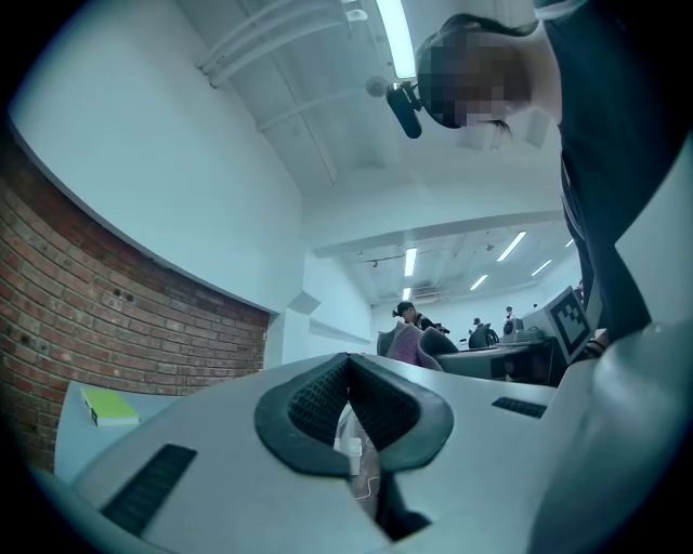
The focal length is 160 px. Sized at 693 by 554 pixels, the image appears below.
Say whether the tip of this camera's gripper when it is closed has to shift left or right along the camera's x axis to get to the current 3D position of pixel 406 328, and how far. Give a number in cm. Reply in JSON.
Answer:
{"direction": "right", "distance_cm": 6.5}

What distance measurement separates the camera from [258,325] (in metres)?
1.28

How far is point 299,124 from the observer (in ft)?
4.56

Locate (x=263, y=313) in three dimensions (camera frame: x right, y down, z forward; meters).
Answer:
(-0.736, 0.373, 1.369)

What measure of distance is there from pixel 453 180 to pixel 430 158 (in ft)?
1.89

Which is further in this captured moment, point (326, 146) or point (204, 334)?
point (326, 146)

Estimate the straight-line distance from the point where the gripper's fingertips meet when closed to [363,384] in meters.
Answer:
0.03

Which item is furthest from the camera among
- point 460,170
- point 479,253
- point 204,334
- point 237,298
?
point 479,253

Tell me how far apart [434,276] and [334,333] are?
11.053 ft

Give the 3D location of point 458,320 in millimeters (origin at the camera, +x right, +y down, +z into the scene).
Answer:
(3623, 1551, 4473)

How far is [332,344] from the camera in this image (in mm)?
2757

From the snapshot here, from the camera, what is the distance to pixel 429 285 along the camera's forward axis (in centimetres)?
485.2

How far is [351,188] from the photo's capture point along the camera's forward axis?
80.70 inches

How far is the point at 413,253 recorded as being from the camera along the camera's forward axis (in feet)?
10.46

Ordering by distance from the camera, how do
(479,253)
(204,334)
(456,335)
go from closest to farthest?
(204,334)
(479,253)
(456,335)

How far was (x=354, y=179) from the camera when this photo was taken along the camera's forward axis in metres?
2.12

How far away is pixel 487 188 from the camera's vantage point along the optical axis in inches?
57.23

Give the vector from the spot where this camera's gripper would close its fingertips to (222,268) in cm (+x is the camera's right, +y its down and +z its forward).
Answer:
(-79.6, -7.6, 79.9)

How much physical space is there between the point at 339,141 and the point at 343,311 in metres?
2.77

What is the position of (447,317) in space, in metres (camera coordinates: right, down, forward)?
(3.305, 1.459, 4.637)

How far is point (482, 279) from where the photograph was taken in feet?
13.41

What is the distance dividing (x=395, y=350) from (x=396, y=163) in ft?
8.44

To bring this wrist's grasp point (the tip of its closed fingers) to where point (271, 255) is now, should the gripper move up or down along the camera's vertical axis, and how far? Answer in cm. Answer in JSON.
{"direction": "up", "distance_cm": 20.4}

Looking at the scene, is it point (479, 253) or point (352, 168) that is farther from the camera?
point (479, 253)

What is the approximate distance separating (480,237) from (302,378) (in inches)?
167.38

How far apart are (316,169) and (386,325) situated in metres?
5.03
